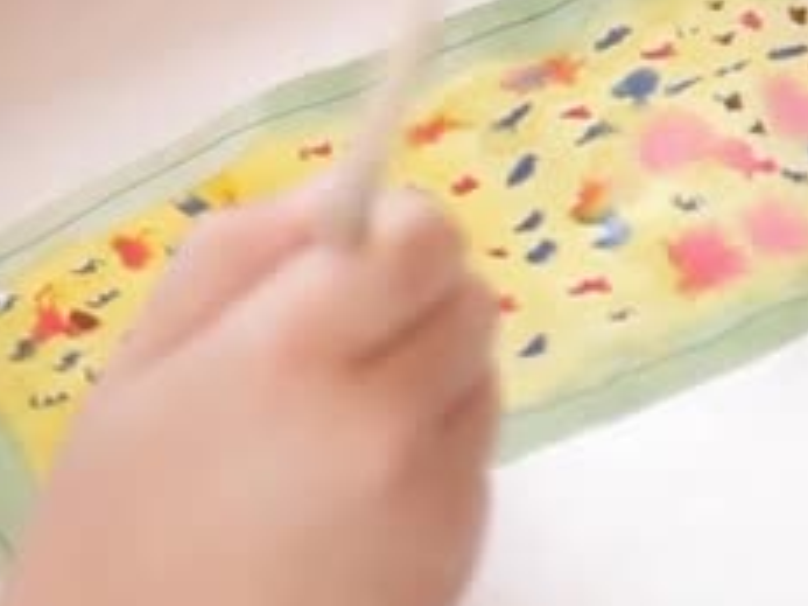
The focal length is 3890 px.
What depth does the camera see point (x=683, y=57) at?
about 849 millimeters
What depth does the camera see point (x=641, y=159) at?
about 836 millimeters
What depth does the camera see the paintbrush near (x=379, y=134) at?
about 668 millimeters
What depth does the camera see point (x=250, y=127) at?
about 849 millimeters
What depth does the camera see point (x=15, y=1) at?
about 871 millimeters
